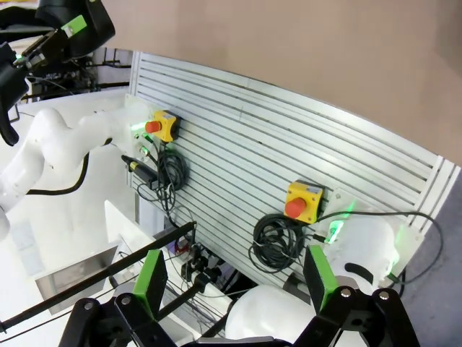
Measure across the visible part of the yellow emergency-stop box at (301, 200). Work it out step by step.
True size ≈ 7.6 cm
Edge pixels: (286, 197), (318, 205)
Size in the image = √((318 − 286)² + (205 − 197)²) = 33 px
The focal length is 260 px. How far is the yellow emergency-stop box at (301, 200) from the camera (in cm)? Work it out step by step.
Distance = focal length × true size ÷ size in the image = 260 × 7.6 ÷ 33 = 59.9 cm
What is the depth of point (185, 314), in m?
0.982
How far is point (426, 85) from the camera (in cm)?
29.3
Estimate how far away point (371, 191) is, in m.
0.521
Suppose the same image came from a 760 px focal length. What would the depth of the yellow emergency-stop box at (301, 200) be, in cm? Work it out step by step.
Distance = focal length × true size ÷ size in the image = 760 × 7.6 ÷ 33 = 175.0 cm
